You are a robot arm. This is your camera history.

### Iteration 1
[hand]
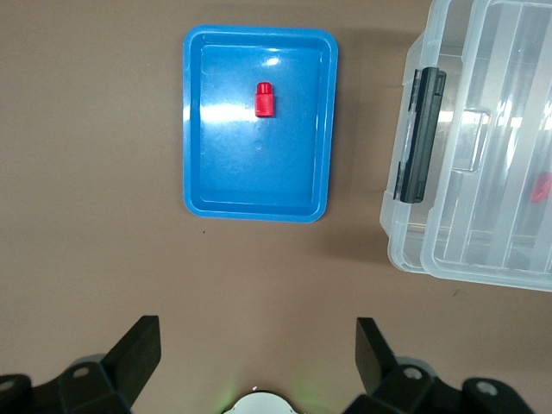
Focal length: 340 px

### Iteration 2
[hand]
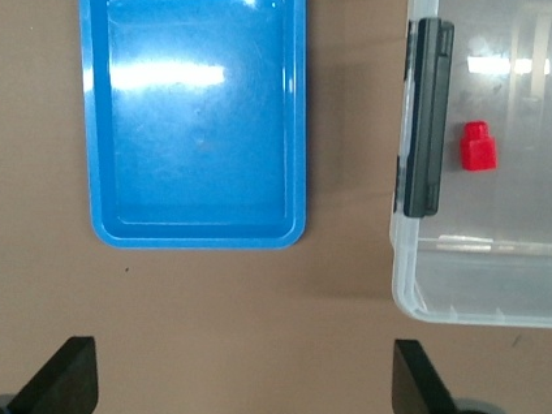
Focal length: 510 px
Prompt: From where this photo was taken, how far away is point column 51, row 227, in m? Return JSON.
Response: {"estimate_m": 0.653}

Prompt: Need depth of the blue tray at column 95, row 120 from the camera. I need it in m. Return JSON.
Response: {"estimate_m": 0.599}

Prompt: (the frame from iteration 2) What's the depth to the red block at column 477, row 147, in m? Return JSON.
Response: {"estimate_m": 0.581}

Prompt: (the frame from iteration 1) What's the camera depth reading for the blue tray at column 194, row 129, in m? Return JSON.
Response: {"estimate_m": 0.603}

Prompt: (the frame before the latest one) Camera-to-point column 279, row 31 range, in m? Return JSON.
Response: {"estimate_m": 0.551}

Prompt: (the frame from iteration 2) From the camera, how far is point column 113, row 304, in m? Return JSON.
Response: {"estimate_m": 0.672}

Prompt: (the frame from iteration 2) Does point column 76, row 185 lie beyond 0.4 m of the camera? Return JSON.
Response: {"estimate": true}

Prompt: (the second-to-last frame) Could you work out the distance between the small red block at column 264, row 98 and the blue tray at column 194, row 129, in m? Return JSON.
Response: {"estimate_m": 0.140}

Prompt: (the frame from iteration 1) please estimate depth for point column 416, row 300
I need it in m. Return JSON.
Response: {"estimate_m": 0.674}

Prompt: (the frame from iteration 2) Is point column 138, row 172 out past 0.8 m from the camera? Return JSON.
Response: {"estimate": false}

